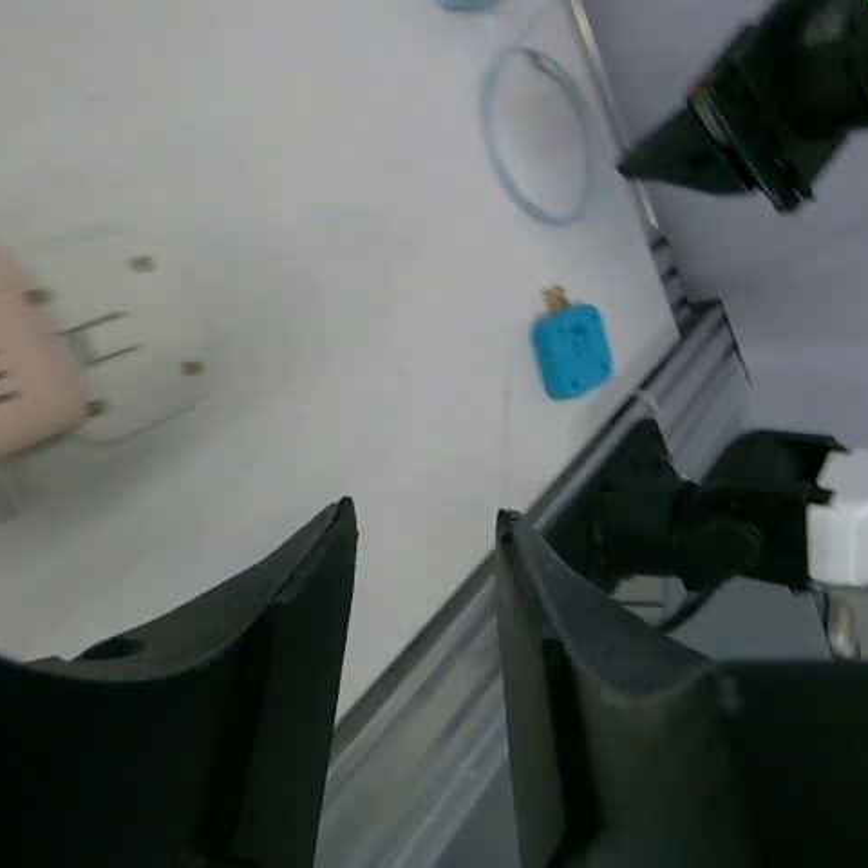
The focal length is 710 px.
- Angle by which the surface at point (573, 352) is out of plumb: 89°
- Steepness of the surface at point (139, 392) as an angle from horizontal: 9°
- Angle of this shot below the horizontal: 46°
